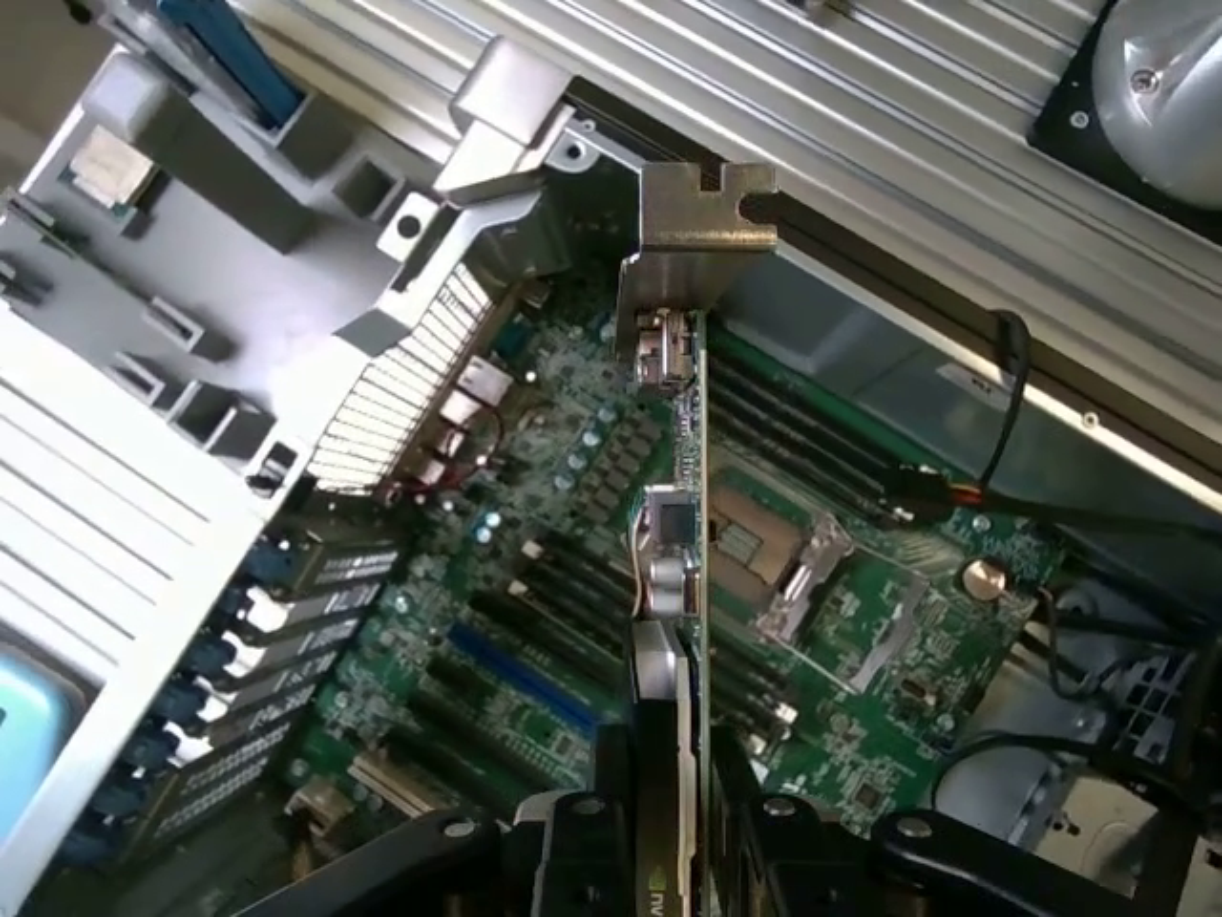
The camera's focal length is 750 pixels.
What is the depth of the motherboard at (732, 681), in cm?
37.9
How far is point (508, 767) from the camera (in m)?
0.382
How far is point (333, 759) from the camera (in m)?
0.390
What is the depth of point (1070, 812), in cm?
28.9
